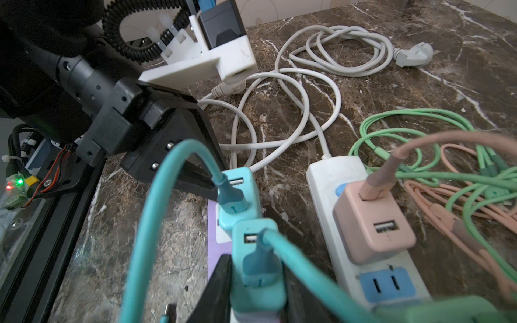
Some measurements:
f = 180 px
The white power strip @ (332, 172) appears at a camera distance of 6.8 inches.
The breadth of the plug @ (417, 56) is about 1.1 inches.
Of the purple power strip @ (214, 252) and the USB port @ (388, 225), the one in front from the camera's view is the USB port.
